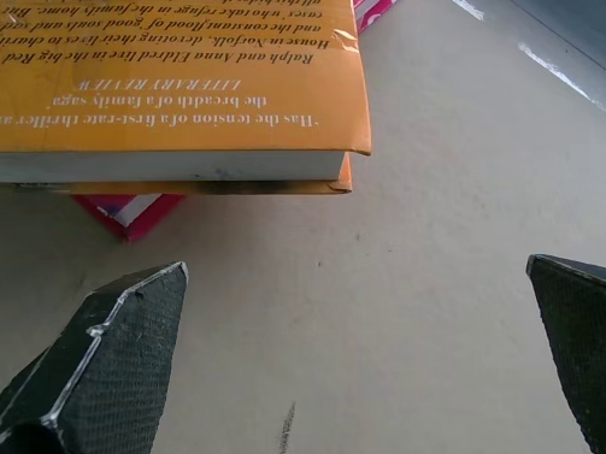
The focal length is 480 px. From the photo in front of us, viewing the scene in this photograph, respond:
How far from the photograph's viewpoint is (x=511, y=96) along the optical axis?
236 mm

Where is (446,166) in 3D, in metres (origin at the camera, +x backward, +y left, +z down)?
(-0.210, -0.064, -0.027)

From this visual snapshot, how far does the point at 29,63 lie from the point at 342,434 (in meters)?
0.148

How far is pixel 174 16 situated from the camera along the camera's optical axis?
14.7 cm

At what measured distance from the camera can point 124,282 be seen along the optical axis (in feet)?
0.267

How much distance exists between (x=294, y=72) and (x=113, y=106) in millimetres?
53

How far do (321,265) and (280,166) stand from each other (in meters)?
0.053

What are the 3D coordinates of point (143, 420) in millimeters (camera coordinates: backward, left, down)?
(-79, 26, 32)

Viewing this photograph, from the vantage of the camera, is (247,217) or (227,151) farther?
(247,217)

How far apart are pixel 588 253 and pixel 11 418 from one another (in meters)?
0.214

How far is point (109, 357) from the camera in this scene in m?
0.068

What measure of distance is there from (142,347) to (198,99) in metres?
0.079

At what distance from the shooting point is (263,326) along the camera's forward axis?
167 mm

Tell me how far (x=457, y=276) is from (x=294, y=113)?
0.317 ft

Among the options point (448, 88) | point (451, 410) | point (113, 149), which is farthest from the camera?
point (448, 88)

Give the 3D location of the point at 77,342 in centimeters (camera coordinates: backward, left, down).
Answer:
(-6.6, 3.1, 1.6)

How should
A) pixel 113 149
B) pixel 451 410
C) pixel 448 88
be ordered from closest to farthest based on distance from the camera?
pixel 113 149, pixel 451 410, pixel 448 88

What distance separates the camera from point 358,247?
0.187 m

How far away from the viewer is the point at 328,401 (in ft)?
0.522

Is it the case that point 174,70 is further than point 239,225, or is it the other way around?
point 239,225

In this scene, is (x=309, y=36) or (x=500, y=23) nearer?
(x=309, y=36)

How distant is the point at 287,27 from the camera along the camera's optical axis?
15.0 centimetres

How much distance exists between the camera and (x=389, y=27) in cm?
24.4
